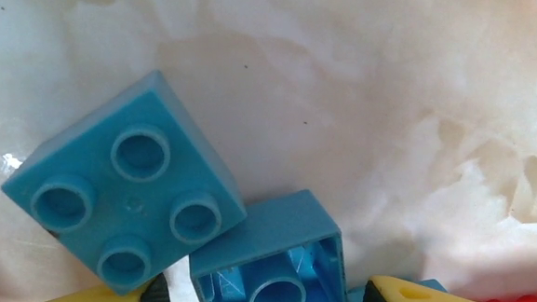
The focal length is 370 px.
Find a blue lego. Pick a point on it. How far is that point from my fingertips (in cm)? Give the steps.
Where the fingertips would meet: pixel (265, 291), depth ≈ 9.4 cm
Blue lego: pixel (269, 280), depth ≈ 7.7 cm
Ahead = object depth - fingertip depth = 7.7 - 9.4 = -1.7 cm
Right of the fingertips ≈ 0.1 cm
Down from the fingertips ≈ -0.9 cm
Distance = sqrt(ahead^2 + right^2 + down^2) = sqrt((-1.7)^2 + 0.1^2 + (-0.9)^2) = 1.9 cm
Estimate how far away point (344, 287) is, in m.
0.081
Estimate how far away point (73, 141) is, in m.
0.062
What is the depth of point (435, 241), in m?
0.115
